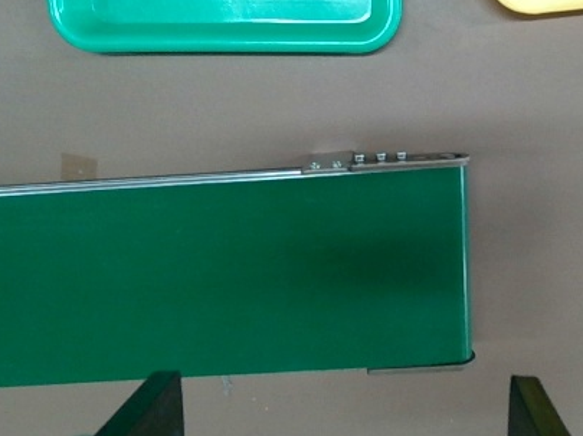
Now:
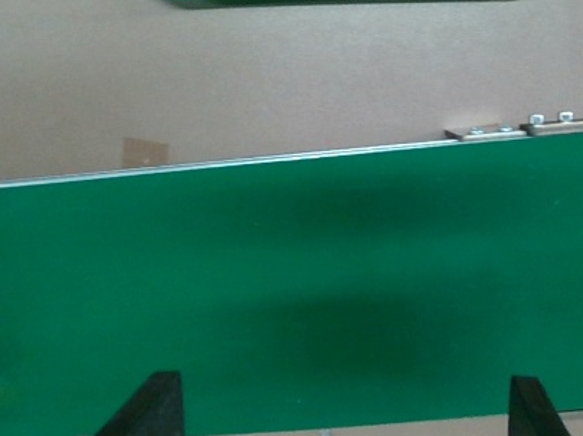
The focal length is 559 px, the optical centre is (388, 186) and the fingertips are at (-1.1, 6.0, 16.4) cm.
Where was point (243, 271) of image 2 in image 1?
[150, 264]
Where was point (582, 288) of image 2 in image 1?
[395, 281]
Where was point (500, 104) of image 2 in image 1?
[352, 133]
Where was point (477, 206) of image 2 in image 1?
[315, 221]
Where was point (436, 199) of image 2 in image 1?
[285, 215]
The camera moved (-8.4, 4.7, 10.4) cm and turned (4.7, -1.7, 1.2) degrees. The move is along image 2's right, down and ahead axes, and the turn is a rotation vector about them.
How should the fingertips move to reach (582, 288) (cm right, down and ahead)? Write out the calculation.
Match in image 1: (395, 281)
Lens distortion: small
Corrected for the turn = (395, 281) rotated by (-4.7, 1.7, -1.2) degrees = (414, 329)
Parallax in x = 414 - 582 = -168 px
Pixels from centre = 414 - 388 = 26 px
Depth = (focal length × move right - pixels from centre × move ahead) / parallax = (559 × (-8.4) - 26 × 10.4) / (-168) = (-4695.6 - 270.4) / (-168) = -4966 / (-168) = 29.6 cm
Right of the camera = (x - centre x) × depth / focal length = (582 - 388) × 29.6 / 559 = 10.3 cm
Down from the camera = (y - centre y) × depth / focal length = (288 - 186) × 29.6 / 559 = 5.4 cm
From the fingertips = (right, down, depth) - fingertips = (10.3, 5.4, 29.6) - (-1.1, 6.0, 16.4) = (11.4, -0.6, 13.2) cm
Would closing now pinch that exact spot? no
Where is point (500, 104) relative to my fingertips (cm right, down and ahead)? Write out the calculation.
Match in image 1: (352, 133)
Lens distortion: small
Corrected for the turn = (352, 133) rotated by (-4.7, 1.7, -1.2) degrees = (368, 180)
Parallax in x = 368 - 500 = -132 px
Pixels from centre = 368 - 388 = -20 px
Depth = (focal length × move right - pixels from centre × move ahead) / parallax = (559 × (-8.4) - (-20) × 10.4) / (-132) = (-4695.6 - (-208)) / (-132) = -4487.6 / (-132) = 34.0 cm
Right of the camera = (x - centre x) × depth / focal length = (500 - 388) × 34.0 / 559 = 6.8 cm
Down from the camera = (y - centre y) × depth / focal length = (104 - 186) × 34.0 / 559 = -5.0 cm
From the fingertips = (right, down, depth) - fingertips = (6.8, -5.0, 34.0) - (-1.1, 6.0, 16.4) = (7.9, -11.0, 17.6) cm
Would closing now pinch that exact spot? no
